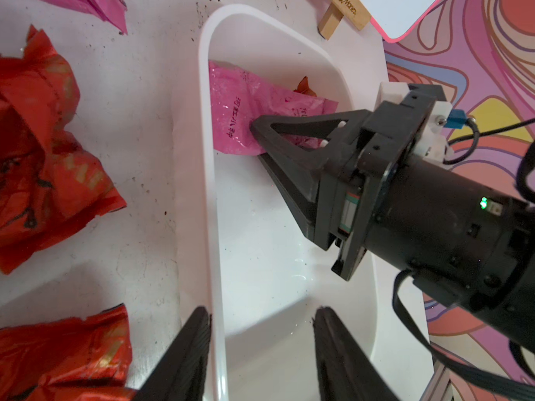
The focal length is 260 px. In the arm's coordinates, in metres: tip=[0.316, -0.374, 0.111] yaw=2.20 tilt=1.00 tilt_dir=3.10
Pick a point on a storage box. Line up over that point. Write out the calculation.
Storage box: pixel (209, 196)
Where the gripper would land: (155, 291)
Error right in the image: about -0.001 m
Error up in the image: about 0.049 m
Image right, in the arm's axes = (cos(yaw), sin(yaw)) = (cos(2.20), sin(2.20)) = (-0.589, 0.808)
Image up, in the arm's axes = (-sin(yaw), cos(yaw)) = (-0.808, -0.589)
Move = error right * image right + error up * image up = -0.001 * (-0.589, 0.808) + 0.049 * (-0.808, -0.589) = (-0.039, -0.030) m
Goal = tip + move = (0.316, -0.374) + (-0.039, -0.030) = (0.277, -0.404) m
Length of the move = sqrt((-0.039)^2 + (-0.030)^2) = 0.049 m
Already lined up (within 0.02 m)? 0.049 >= 0.02, so no
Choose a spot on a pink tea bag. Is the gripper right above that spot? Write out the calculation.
Pink tea bag: pixel (234, 104)
Where the gripper would land: (155, 291)
Error right in the image: about 0.029 m
Error up in the image: about 0.116 m
Image right, in the arm's axes = (cos(yaw), sin(yaw)) = (cos(2.20), sin(2.20)) = (-0.589, 0.808)
Image up, in the arm's axes = (-sin(yaw), cos(yaw)) = (-0.808, -0.589)
Move = error right * image right + error up * image up = 0.029 * (-0.589, 0.808) + 0.116 * (-0.808, -0.589) = (-0.111, -0.045) m
Goal = tip + move = (0.316, -0.374) + (-0.111, -0.045) = (0.205, -0.419) m
Length of the move = sqrt((-0.111)^2 + (-0.045)^2) = 0.120 m
Lined up (within 0.02 m)? 0.120 >= 0.02, so no
